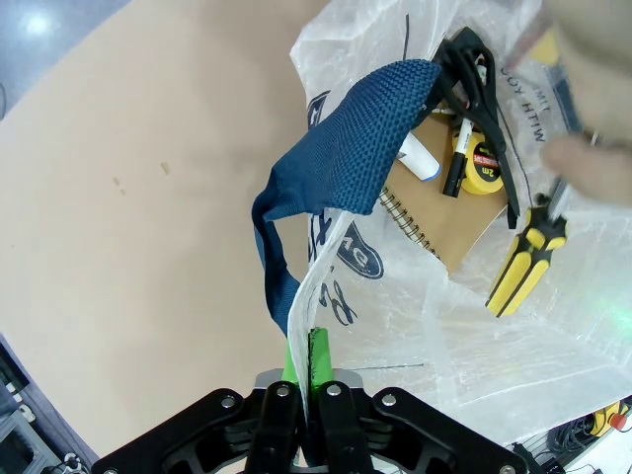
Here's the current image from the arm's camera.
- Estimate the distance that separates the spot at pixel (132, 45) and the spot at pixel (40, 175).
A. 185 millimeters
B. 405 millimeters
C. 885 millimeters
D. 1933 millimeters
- A. 185 millimeters
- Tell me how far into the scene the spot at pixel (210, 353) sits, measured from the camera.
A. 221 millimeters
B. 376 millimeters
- B. 376 millimeters
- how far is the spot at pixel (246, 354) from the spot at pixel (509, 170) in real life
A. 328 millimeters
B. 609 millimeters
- A. 328 millimeters
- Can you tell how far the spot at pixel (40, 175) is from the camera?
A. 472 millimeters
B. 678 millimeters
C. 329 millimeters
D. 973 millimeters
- C. 329 millimeters
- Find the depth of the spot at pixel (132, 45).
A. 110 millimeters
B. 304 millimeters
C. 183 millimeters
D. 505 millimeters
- B. 304 millimeters
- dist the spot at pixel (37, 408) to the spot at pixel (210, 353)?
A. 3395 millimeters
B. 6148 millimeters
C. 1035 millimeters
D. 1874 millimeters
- D. 1874 millimeters
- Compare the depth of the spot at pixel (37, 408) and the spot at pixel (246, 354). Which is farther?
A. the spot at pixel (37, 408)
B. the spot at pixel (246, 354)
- A. the spot at pixel (37, 408)
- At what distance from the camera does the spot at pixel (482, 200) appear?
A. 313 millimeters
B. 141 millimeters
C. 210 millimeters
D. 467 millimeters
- A. 313 millimeters
